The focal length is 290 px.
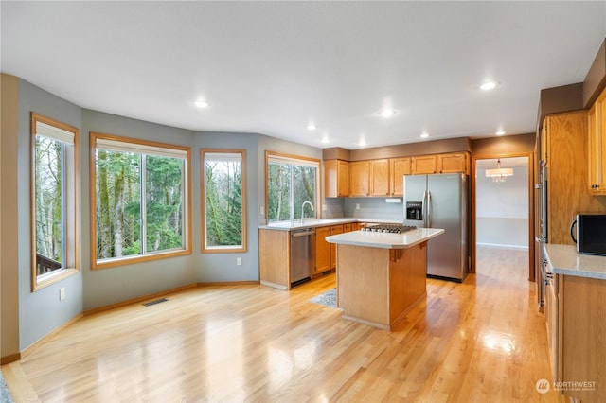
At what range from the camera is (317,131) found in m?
4.57

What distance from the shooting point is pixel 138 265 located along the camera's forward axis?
12.7 feet

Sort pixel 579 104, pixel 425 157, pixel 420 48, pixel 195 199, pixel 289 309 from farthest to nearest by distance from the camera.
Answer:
pixel 425 157 → pixel 195 199 → pixel 289 309 → pixel 579 104 → pixel 420 48

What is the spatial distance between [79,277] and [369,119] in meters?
4.00

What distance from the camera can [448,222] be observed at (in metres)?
4.78

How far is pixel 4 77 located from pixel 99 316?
2.55m

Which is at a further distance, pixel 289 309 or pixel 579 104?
pixel 289 309

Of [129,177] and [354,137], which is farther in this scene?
[354,137]

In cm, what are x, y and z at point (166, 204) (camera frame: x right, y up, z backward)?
(-197, -5, -425)

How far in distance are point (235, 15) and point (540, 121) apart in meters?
3.34

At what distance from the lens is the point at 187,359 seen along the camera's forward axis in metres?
2.46

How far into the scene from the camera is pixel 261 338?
2.84m

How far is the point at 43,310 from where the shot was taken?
280cm

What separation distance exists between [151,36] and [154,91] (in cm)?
106

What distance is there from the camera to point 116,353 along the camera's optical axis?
257cm

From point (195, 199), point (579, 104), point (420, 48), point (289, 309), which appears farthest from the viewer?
point (195, 199)

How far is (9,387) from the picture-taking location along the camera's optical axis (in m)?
2.11

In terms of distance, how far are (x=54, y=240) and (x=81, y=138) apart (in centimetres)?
117

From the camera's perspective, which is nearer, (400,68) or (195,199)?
(400,68)

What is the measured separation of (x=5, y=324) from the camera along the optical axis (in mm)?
2434

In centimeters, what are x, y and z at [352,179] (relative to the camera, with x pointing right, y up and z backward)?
(107, 48, -632)

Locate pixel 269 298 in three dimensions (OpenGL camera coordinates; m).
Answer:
(-0.46, -1.32, -3.99)

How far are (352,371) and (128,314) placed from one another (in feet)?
8.80
